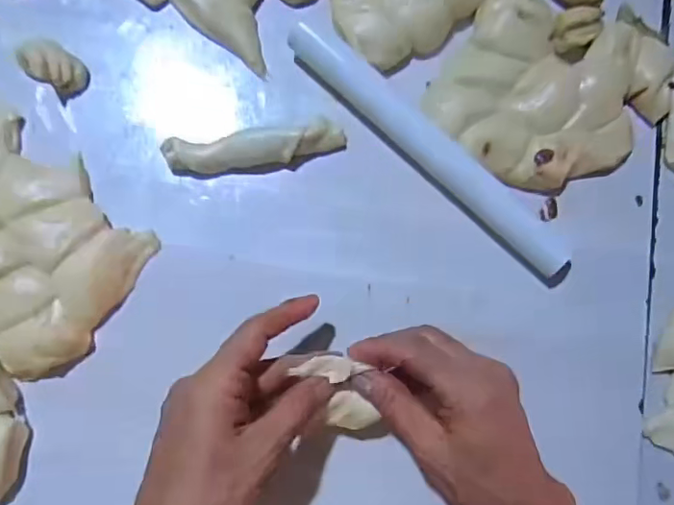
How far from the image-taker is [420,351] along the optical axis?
284 mm

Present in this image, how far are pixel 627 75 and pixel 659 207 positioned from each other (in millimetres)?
95

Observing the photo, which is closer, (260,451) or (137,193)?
(260,451)

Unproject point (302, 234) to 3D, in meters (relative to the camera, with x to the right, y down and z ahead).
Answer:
(-0.022, -0.010, 0.369)

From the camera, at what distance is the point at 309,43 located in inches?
14.33

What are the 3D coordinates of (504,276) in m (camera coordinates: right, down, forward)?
(0.123, 0.019, 0.384)

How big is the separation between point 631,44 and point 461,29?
11.8 centimetres

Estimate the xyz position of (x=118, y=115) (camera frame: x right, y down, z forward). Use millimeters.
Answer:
(-138, -85, 375)

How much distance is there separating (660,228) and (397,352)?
23.4 centimetres

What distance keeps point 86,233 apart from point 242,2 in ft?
0.587

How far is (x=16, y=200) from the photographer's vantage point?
35.2 centimetres

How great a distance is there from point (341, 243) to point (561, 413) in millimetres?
211

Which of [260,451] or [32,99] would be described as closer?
[260,451]

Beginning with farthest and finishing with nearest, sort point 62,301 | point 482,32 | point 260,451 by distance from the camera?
point 482,32, point 62,301, point 260,451

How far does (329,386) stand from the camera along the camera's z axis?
30.8cm

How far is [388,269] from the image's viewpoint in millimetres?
368

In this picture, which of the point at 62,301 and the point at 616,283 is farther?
the point at 616,283

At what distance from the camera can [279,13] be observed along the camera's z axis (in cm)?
38.2

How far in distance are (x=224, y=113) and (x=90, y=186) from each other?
0.317 ft

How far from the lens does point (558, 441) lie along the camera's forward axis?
384mm

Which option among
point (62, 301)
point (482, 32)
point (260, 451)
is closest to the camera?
point (260, 451)

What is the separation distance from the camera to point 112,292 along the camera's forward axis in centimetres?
35.1

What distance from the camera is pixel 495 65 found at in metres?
0.373
